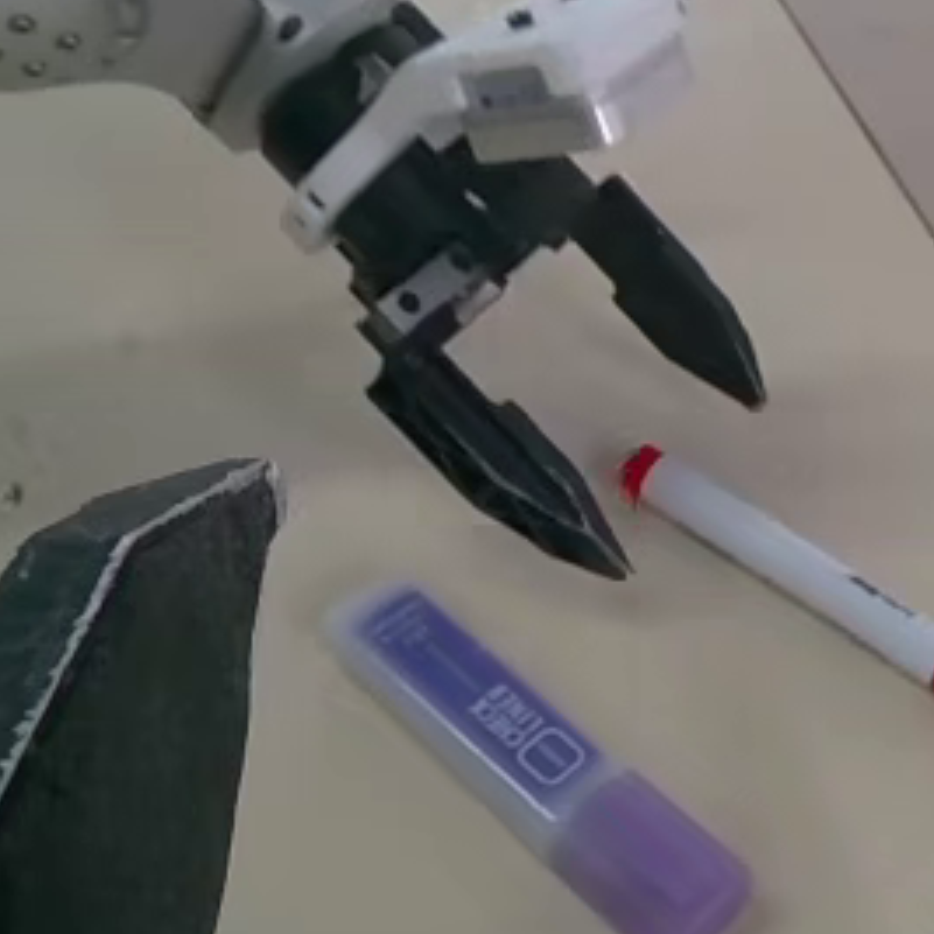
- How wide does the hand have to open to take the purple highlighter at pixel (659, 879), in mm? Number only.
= 24
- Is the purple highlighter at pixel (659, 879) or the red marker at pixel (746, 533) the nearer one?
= purple highlighter
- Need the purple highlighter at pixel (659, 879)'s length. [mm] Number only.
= 109
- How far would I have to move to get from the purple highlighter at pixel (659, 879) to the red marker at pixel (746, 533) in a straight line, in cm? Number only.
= 10.0
